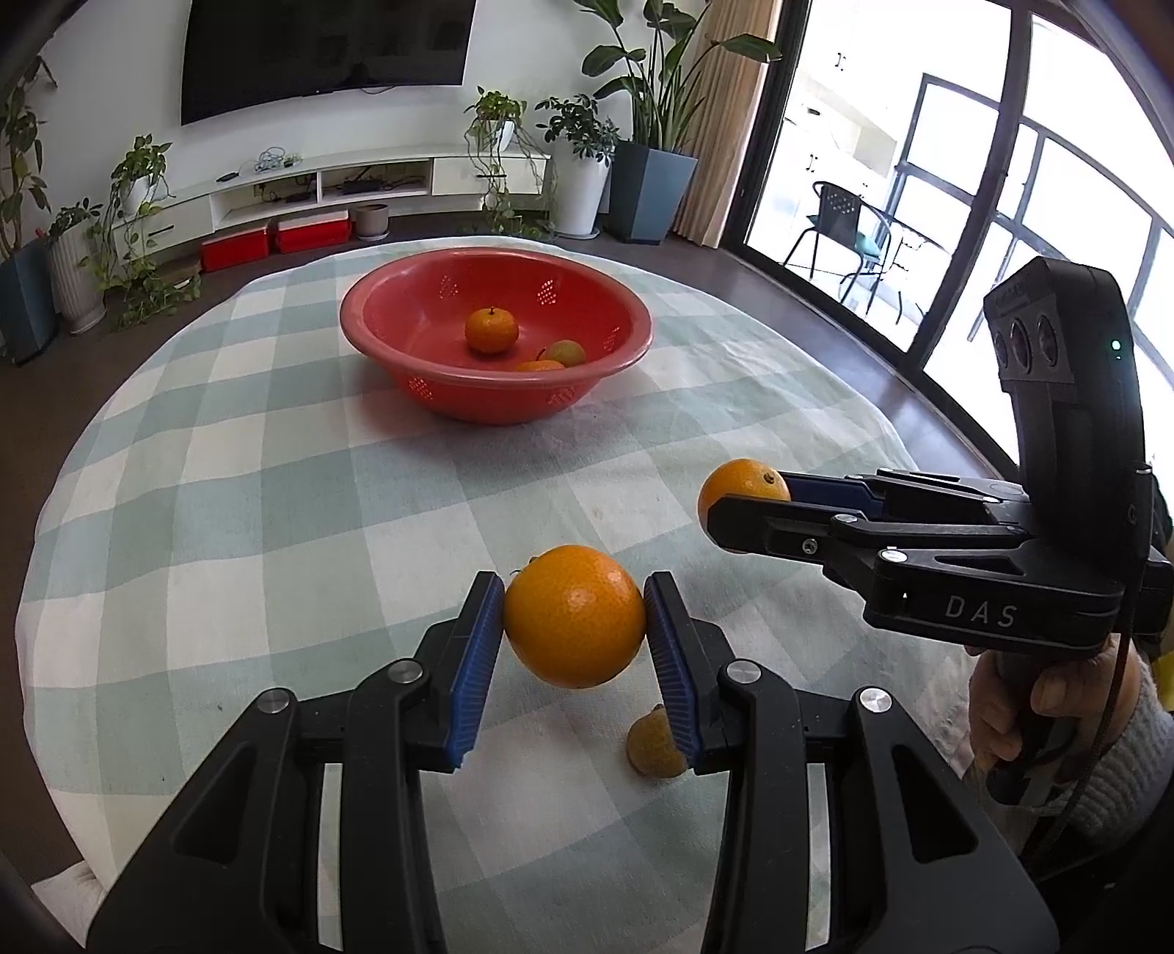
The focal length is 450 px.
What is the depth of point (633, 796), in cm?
13.2
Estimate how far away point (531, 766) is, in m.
0.137
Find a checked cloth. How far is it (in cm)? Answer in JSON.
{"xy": [243, 470], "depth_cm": 20.0}
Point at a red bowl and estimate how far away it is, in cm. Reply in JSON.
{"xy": [382, 294], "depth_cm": 27.1}
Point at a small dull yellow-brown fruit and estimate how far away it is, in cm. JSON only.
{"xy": [654, 749], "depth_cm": 13.1}
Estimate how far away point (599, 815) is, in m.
0.126
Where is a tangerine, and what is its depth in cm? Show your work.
Location: (490, 329)
Endpoints: (464, 331), (519, 331)
Apparent size = 519 - 464 = 55 px
True size ≈ 3.8 cm
Distance = focal length × true size / apparent size = 450 × 3.8 / 55 = 31.1 cm
